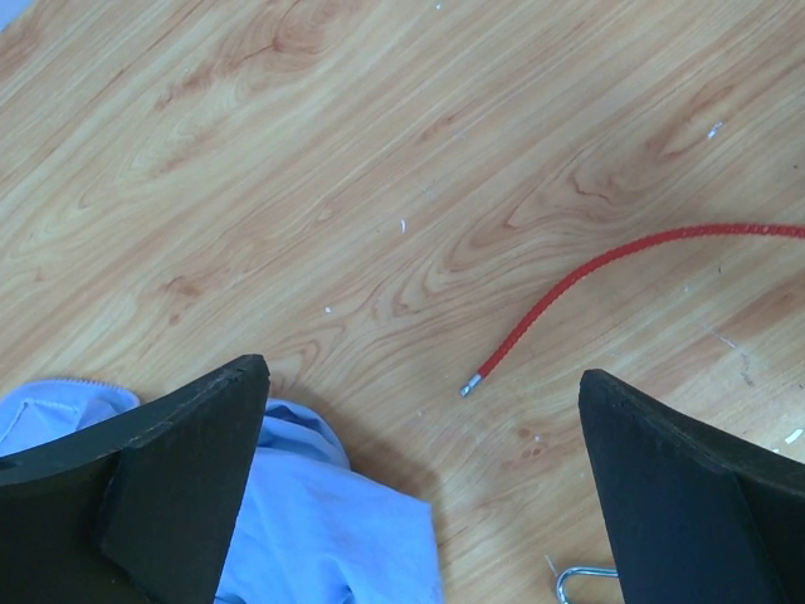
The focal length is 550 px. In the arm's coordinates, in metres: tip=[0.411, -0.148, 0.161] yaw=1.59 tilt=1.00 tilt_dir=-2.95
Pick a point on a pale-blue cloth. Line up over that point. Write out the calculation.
Pale-blue cloth: at (331, 544)
Where the gripper would land: (495, 371)
Gap right in the image ≈ -0.062 m
Gap up in the image ≈ -0.076 m
Image right, in the arm's axes = (cos(yaw), sin(yaw)) = (cos(1.59), sin(1.59)) = (-0.019, 1.000)
Image up, in the arm's axes = (-sin(yaw), cos(yaw)) = (-1.000, -0.019)
Move = gap right · image right + gap up · image up = -0.062 · (-0.019, 1.000) + (-0.076) · (-1.000, -0.019) = (0.077, -0.061) m
New position = tip + move = (0.411, -0.148) + (0.077, -0.061) = (0.488, -0.209) m
Length of the move = √(0.077² + (-0.061)²) = 0.098 m
Already lined up (within 0.02 m)? 0.098 ≥ 0.02, so no
